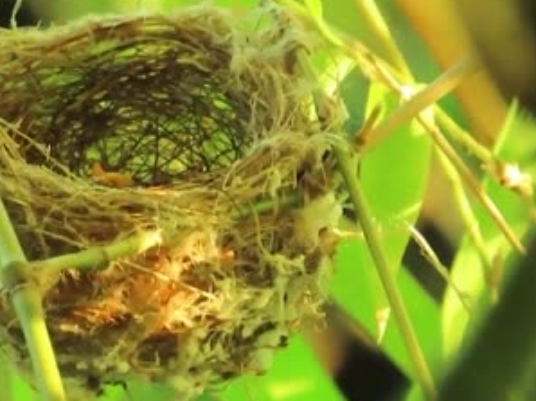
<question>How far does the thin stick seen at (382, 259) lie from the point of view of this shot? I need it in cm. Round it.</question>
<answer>40</answer>
